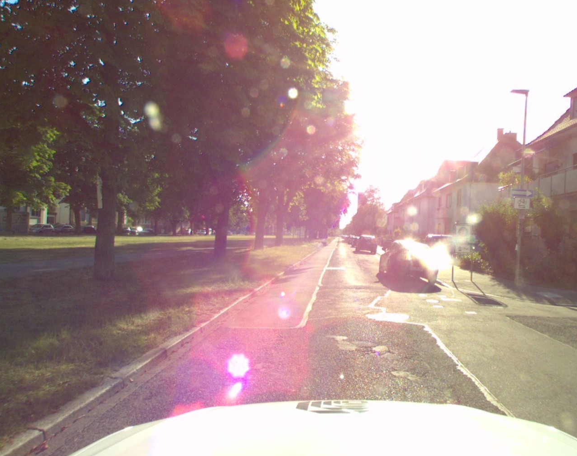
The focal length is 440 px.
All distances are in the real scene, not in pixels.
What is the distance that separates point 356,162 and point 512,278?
21651mm

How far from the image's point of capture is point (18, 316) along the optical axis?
6995 mm

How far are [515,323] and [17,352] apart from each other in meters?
7.50

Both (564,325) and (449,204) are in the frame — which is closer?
(564,325)

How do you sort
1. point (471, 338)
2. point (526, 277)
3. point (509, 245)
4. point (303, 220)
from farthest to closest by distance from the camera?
point (303, 220), point (509, 245), point (526, 277), point (471, 338)

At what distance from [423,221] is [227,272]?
160 feet

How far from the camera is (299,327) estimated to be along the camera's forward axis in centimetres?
735

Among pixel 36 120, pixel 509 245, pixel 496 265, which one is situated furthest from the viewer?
pixel 509 245

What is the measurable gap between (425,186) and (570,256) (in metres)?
49.6

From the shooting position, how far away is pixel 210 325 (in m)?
7.79

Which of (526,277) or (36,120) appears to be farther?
(526,277)

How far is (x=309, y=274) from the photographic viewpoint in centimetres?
1775

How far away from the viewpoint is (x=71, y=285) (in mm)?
9794

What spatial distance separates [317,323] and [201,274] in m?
6.74

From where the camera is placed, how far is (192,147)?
1427 cm

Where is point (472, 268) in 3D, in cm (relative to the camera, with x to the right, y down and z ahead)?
(953, 204, 2189)

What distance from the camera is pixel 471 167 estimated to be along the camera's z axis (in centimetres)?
4195

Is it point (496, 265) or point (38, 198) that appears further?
point (38, 198)

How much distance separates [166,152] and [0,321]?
7738 mm

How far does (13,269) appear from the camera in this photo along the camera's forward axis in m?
12.0

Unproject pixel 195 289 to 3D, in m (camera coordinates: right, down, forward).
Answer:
(-2.16, 1.44, 10.60)

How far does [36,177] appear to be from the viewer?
1622 inches

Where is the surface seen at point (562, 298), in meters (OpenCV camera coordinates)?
(7.96, 2.01, 12.06)
